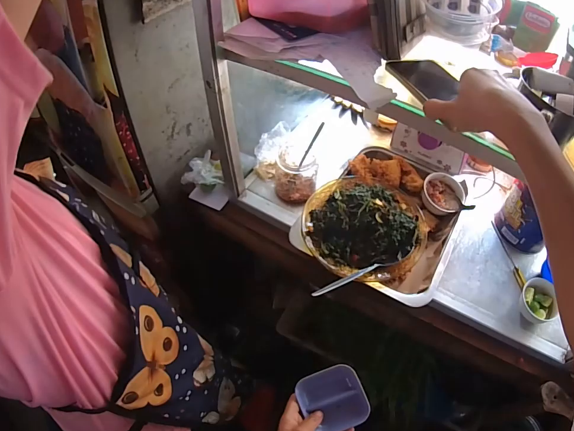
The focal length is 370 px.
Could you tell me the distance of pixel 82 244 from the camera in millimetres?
357

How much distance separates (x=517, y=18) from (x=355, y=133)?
47.5 cm

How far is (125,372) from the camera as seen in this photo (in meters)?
0.40

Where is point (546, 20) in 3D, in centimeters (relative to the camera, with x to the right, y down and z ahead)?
(41.9, -35.7, 44.3)

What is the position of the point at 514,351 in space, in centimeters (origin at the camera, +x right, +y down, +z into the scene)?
(41.4, 25.4, 54.7)

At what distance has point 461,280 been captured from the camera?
24.78 inches

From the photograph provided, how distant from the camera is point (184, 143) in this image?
2.723 ft

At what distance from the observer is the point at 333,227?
2.010 ft

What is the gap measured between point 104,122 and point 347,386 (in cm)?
61.2

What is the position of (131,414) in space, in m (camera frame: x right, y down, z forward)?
(-0.233, 0.264, 0.423)

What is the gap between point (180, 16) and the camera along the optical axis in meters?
0.62

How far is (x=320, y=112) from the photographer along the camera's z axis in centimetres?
91.9

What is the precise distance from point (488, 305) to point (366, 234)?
0.895 ft

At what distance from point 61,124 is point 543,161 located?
0.94 m

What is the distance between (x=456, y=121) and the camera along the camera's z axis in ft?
1.00

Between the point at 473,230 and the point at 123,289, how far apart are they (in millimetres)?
660

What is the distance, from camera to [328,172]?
0.76 metres

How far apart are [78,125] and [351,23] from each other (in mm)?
585
